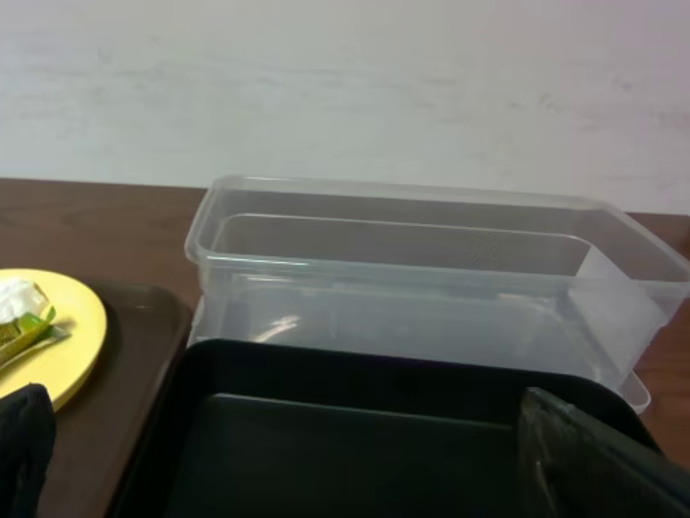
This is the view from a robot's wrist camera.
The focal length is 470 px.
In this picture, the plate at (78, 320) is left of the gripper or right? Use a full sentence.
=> For alignment with the plate at (78, 320), the direction of travel is left.
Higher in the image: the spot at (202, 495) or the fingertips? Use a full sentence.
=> In the image, the fingertips appear higher than the spot at (202, 495).
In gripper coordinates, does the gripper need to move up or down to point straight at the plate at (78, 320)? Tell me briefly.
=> Shift down.
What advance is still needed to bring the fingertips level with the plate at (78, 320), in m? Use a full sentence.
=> The gripper's remaining advance to be level with the plate at (78, 320) is 0.230 m.
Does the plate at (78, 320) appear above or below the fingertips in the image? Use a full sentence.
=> The plate at (78, 320) appears above the fingertips in the image.
